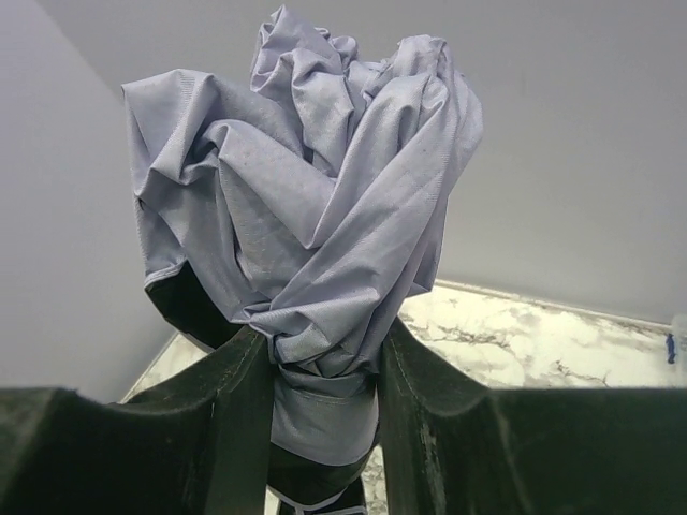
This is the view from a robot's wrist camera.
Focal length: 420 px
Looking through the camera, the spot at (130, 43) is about 0.60 meters away.
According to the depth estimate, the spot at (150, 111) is 0.10 meters from the camera.
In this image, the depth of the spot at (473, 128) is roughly 0.10 meters.
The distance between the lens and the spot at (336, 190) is 0.10 meters.
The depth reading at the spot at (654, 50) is 0.33 meters.
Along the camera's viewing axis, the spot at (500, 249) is 0.58 meters out.
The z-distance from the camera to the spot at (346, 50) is 0.12 meters.
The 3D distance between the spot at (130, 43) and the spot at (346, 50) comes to 0.63 meters.
